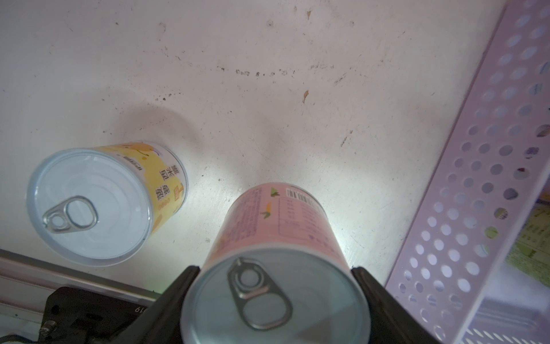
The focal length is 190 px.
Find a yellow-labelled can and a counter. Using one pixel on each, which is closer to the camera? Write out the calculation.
Yellow-labelled can: pixel (98, 203), depth ≈ 12.3 cm
Counter: pixel (267, 89), depth ≈ 17.5 cm
Compare the depths: 12.3 < 17.5
Closer: yellow-labelled can
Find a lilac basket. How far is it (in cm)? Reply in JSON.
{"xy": [463, 191], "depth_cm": 16.7}
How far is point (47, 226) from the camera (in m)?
0.123
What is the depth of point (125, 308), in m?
0.198
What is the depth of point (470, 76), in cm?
18.9
